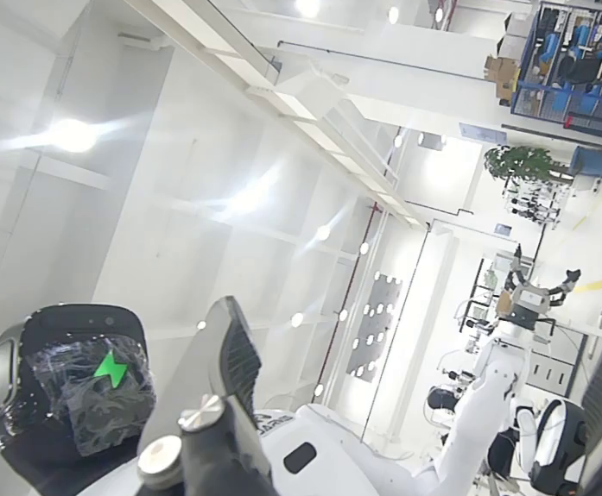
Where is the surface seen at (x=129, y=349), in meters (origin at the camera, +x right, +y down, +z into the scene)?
(-0.214, 0.142, 0.616)

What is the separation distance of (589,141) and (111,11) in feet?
16.979

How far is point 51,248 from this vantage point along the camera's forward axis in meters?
4.068

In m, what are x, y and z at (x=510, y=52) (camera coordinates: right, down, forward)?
(2.433, -2.322, 4.098)

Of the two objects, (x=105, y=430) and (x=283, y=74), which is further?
(x=283, y=74)

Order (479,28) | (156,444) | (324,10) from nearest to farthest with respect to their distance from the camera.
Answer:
(156,444) < (324,10) < (479,28)

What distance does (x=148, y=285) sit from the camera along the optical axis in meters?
4.780

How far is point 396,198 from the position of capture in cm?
687.6

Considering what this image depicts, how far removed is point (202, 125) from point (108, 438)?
14.826ft

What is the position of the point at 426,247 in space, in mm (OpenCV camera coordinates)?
(2362, -15, 6904)

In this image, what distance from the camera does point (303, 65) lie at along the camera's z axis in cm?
475.7

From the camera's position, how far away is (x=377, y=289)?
284.46 inches

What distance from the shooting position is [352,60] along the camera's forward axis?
17.125 ft

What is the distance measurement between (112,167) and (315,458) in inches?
163.96

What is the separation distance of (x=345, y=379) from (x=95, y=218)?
496.3 cm

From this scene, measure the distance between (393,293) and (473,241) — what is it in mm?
1795

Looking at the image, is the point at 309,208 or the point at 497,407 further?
the point at 309,208

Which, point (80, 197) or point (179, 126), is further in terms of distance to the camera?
point (179, 126)

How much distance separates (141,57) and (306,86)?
1.507 m

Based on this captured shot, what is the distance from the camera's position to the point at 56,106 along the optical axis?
12.689 feet

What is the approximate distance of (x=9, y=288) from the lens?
12.905 ft

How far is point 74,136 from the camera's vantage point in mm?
3994

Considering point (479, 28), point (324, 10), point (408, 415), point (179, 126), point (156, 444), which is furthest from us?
point (408, 415)
